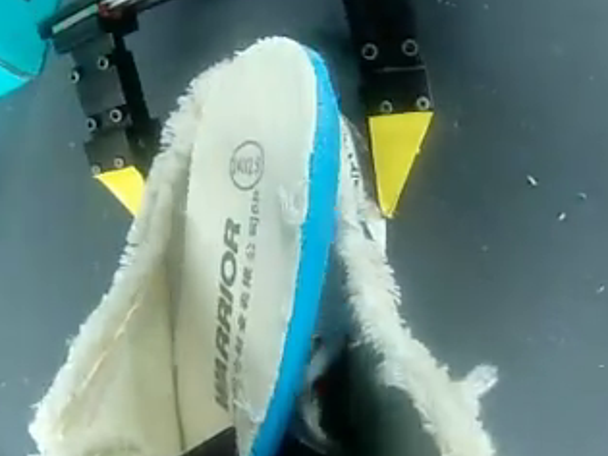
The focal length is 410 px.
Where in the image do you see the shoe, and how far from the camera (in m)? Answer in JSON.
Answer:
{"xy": [97, 426], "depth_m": 0.076}

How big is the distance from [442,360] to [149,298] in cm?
11.1

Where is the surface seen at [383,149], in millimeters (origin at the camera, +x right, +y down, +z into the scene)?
(24, -24, 120)

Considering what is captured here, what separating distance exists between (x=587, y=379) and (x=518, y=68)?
0.133m

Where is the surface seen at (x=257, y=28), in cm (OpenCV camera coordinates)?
(-1.9, -9.6, 17.6)

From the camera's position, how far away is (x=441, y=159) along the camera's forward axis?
0.506 feet

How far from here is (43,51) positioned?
8.08 inches

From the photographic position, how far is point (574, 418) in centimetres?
13.1

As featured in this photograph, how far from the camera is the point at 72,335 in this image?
0.597 ft

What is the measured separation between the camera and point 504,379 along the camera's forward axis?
0.460 feet

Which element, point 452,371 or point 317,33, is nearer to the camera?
point 452,371

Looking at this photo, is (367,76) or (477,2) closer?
(367,76)

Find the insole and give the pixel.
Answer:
[244, 292]

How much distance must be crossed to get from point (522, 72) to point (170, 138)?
146 mm

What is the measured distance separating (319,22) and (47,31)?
0.377ft

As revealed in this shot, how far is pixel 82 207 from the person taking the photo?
0.187m

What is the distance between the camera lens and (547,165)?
145 millimetres

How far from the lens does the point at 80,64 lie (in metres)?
0.124

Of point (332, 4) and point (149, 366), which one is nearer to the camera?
point (149, 366)
